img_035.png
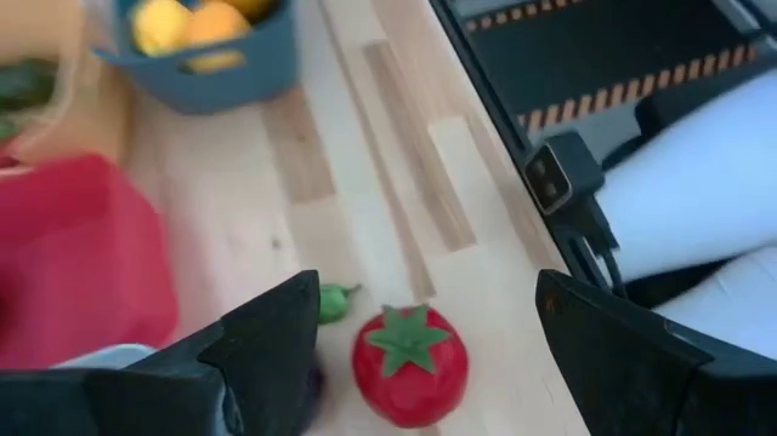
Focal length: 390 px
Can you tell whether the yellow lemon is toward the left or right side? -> left
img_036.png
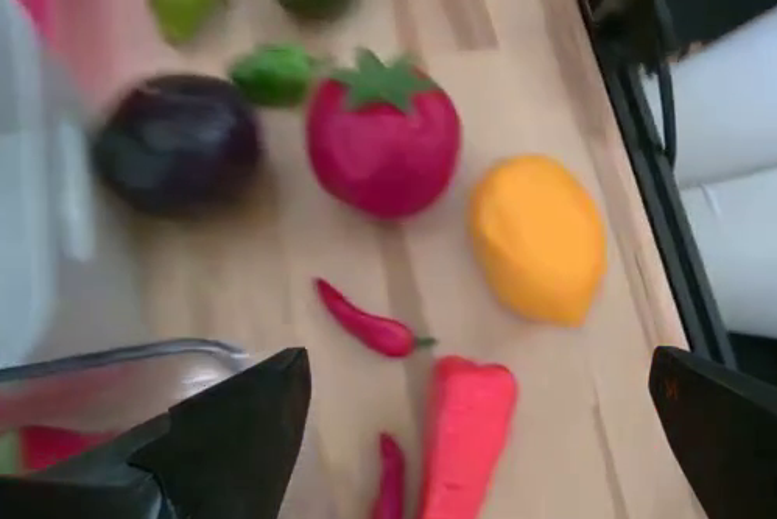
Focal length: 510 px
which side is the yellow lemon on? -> right
